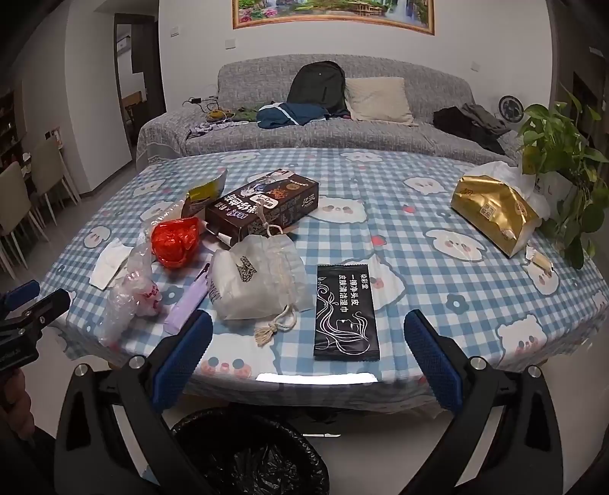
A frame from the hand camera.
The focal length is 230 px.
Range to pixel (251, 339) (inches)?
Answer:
8 in
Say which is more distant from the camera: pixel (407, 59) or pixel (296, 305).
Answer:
Pixel (407, 59)
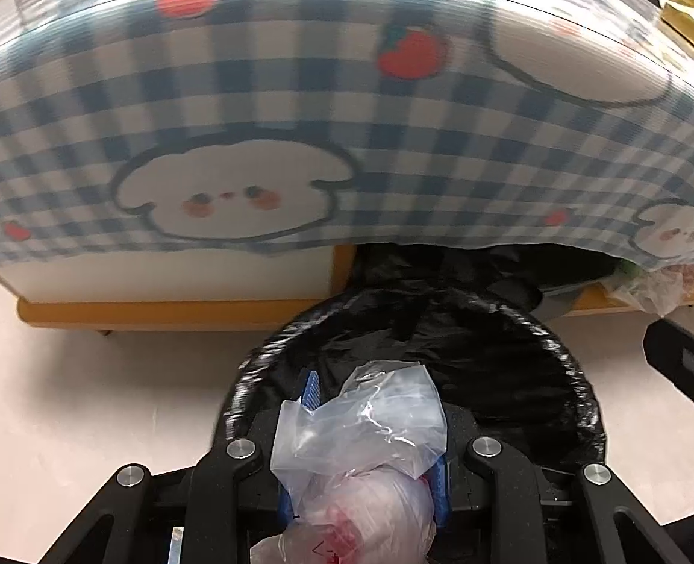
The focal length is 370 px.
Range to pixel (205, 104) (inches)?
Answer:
5 in
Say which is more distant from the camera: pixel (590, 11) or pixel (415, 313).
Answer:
Pixel (415, 313)
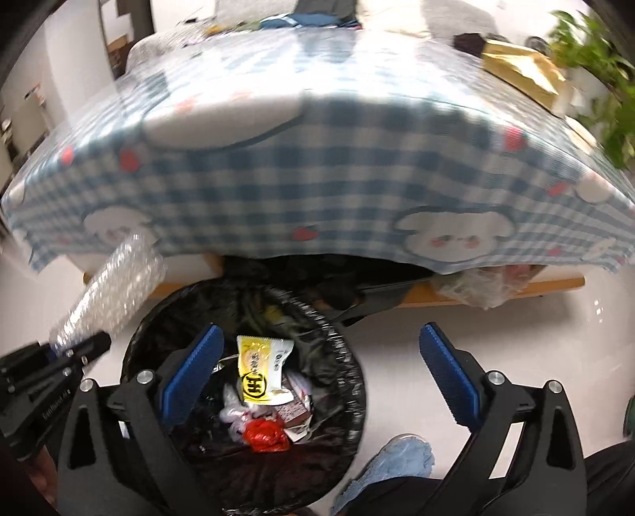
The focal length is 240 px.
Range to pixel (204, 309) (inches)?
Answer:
11 in
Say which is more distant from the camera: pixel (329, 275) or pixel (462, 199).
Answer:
Pixel (329, 275)
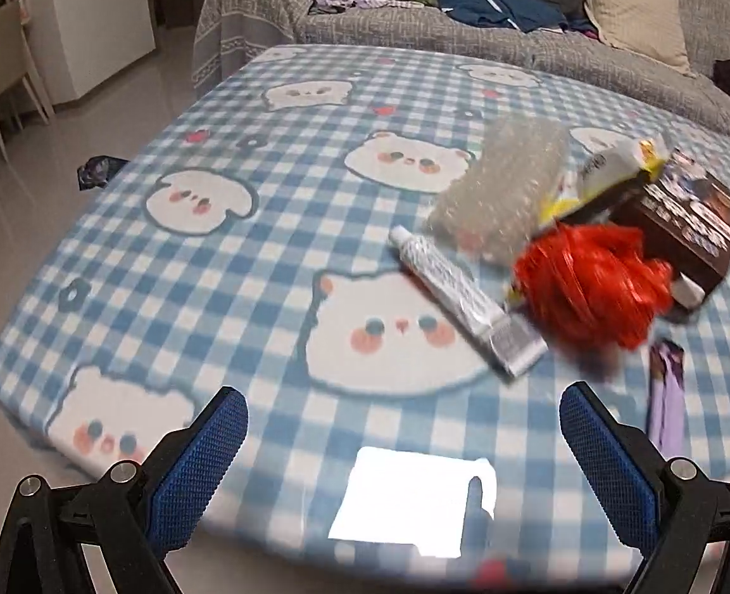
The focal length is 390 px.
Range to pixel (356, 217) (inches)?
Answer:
10 in
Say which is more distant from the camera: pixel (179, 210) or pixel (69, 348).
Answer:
Pixel (179, 210)
